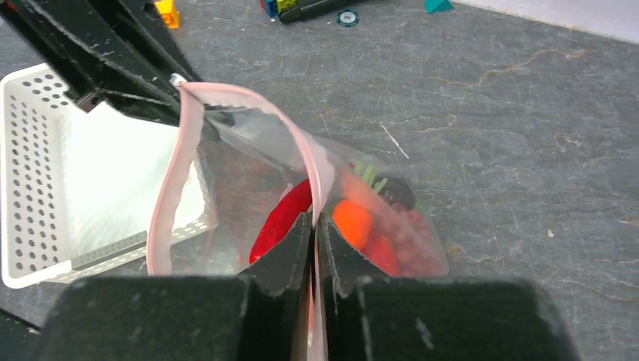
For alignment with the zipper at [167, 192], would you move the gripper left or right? left
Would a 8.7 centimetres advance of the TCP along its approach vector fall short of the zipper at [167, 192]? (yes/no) no
